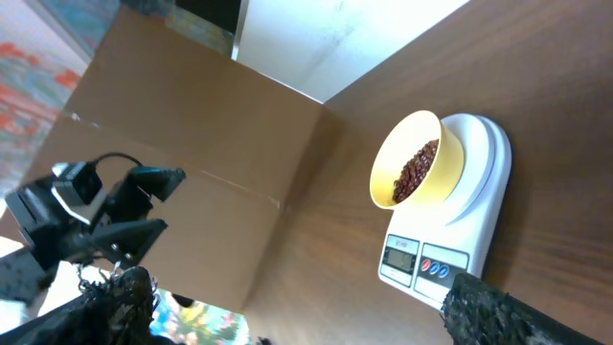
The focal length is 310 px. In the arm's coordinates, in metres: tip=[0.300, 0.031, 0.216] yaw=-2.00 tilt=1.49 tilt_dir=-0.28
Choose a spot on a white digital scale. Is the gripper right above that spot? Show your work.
White digital scale: pixel (439, 235)
Where the gripper would land: below the image
Gap right in the image ≈ -0.073 m
Gap up in the image ≈ 0.183 m
Image right, in the arm's axes = (cos(yaw), sin(yaw)) = (cos(-2.00), sin(-2.00)) = (-0.416, -0.909)
Image up, in the arm's axes = (-sin(yaw), cos(yaw)) = (0.909, -0.416)
Move = gap right · image right + gap up · image up = -0.073 · (-0.416, -0.909) + 0.183 · (0.909, -0.416) = (0.197, -0.010) m
New position = tip + move = (0.300, 0.031) + (0.197, -0.010) = (0.497, 0.021) m
Distance to move = √(0.197² + (-0.010)²) = 0.197 m
Lined up (within 0.02 m)? 0.197 ≥ 0.02, so no
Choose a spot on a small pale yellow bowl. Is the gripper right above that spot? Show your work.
Small pale yellow bowl: pixel (420, 128)
Where the gripper would land: below the image
Gap right in the image ≈ -0.008 m
Gap up in the image ≈ 0.286 m
Image right, in the arm's axes = (cos(yaw), sin(yaw)) = (cos(-2.00), sin(-2.00)) = (-0.416, -0.909)
Image up, in the arm's axes = (-sin(yaw), cos(yaw)) = (0.909, -0.416)
Move = gap right · image right + gap up · image up = -0.008 · (-0.416, -0.909) + 0.286 · (0.909, -0.416) = (0.263, -0.112) m
New position = tip + move = (0.300, 0.031) + (0.263, -0.112) = (0.563, -0.081) m
Distance to move = √(0.263² + (-0.112)²) = 0.286 m
Lined up (within 0.02 m)? 0.286 ≥ 0.02, so no
